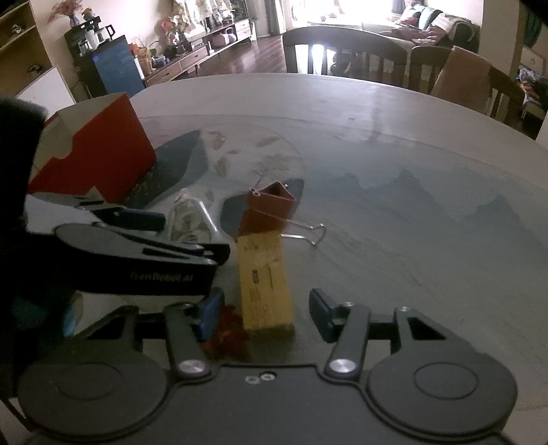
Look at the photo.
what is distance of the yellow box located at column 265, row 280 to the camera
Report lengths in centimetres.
The depth is 16.3 cm.
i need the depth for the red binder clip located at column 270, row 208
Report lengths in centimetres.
Roughly 18.3 cm from the viewpoint.
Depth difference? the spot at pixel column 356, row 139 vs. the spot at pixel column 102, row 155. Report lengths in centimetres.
Looks like 4.9 cm.
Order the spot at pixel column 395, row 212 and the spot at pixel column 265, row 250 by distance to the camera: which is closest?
the spot at pixel column 265, row 250
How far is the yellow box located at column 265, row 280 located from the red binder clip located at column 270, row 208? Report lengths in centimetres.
roughly 5.2 cm
